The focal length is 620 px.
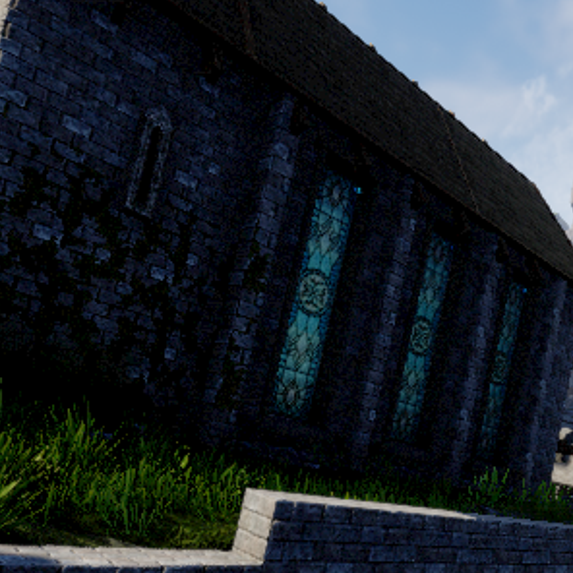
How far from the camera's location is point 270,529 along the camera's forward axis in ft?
17.6

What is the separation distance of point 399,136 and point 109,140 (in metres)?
5.83

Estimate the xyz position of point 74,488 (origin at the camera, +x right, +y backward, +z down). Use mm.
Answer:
(-1937, -5953, 1914)

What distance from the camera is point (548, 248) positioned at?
1597 centimetres

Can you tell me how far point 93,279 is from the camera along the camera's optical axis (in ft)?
30.7

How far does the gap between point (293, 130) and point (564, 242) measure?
33.8 ft

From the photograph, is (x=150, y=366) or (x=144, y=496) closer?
(x=144, y=496)

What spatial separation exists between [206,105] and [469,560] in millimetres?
7796

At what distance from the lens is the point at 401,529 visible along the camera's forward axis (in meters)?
6.30

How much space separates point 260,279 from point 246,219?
41.2 inches

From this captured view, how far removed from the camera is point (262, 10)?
11.7 meters

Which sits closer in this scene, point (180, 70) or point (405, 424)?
point (180, 70)

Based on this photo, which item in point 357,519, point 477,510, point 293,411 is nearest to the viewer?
point 357,519

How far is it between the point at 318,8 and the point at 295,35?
2.05 metres

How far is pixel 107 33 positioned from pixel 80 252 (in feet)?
9.91

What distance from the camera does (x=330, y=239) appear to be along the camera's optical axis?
38.9 ft

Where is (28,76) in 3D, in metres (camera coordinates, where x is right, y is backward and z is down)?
(-3.15, -9.13, -2.55)

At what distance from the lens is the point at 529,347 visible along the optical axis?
1500cm

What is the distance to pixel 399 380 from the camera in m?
12.3

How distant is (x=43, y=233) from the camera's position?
9060 mm

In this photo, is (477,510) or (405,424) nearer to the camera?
(477,510)

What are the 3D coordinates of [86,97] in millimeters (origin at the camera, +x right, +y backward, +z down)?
(-2581, -9513, -2432)

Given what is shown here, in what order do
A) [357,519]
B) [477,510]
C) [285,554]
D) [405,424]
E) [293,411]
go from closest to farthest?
[285,554] → [357,519] → [477,510] → [293,411] → [405,424]
